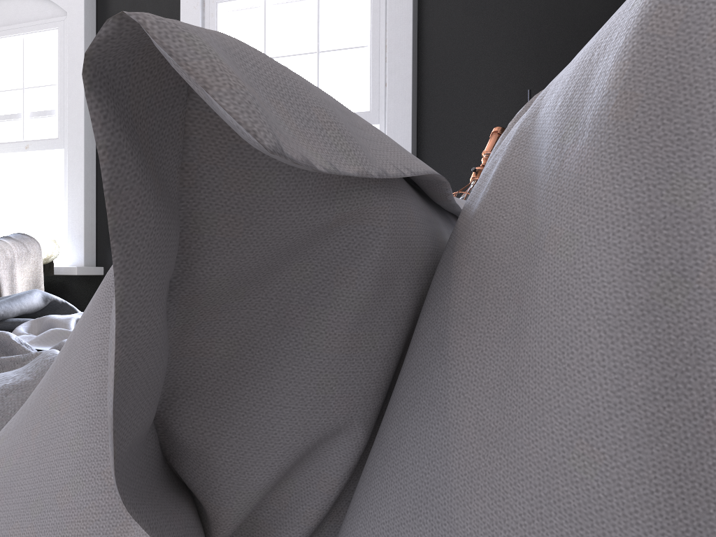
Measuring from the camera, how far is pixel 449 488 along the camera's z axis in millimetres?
282

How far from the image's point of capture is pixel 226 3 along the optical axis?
15.3ft

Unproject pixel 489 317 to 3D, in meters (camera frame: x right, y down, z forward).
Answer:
(0.06, 0.02, 0.30)

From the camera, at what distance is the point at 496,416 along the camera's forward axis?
0.89ft

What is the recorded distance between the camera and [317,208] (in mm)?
294

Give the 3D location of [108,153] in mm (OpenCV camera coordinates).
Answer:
(-76, -39, 190)

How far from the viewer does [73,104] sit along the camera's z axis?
512 cm

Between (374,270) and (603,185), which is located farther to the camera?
(374,270)

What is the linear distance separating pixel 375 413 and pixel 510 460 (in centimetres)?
11

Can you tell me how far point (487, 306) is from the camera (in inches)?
11.9

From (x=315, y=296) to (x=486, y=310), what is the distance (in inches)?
3.5

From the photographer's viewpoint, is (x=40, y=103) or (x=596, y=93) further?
(x=40, y=103)

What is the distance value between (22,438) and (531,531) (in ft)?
1.22

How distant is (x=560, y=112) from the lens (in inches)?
11.5

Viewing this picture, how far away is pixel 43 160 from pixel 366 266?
5.84 m

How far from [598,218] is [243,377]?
192 millimetres

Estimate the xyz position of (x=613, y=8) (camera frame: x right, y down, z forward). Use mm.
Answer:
(1589, -1696, 3854)

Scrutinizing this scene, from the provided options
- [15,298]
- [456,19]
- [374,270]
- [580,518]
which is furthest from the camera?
[456,19]

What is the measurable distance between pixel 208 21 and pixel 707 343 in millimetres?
5075

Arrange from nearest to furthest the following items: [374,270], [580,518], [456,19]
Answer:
[580,518] < [374,270] < [456,19]

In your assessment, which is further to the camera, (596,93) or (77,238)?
(77,238)

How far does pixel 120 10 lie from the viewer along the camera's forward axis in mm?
5121

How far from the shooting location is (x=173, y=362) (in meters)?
0.32
